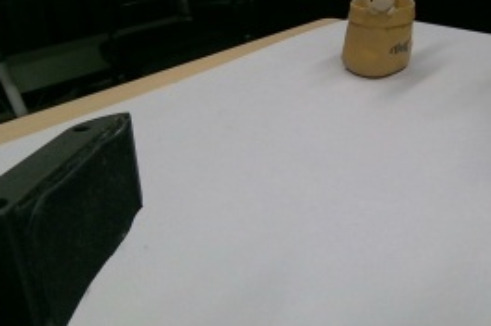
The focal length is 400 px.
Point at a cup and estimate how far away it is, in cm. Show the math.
Location: (378, 37)
Opposite edges: (345, 34), (409, 38)
Span in the image = √((409 - 345)² + (38 - 34)²) = 64 px
Actual span ≈ 7.4 cm
Depth = focal length · actual span / span in the image = 400 · 7.4 / 64 = 46.2 cm
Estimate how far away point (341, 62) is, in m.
0.522
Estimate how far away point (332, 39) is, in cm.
60.5
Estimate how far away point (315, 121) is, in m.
0.389
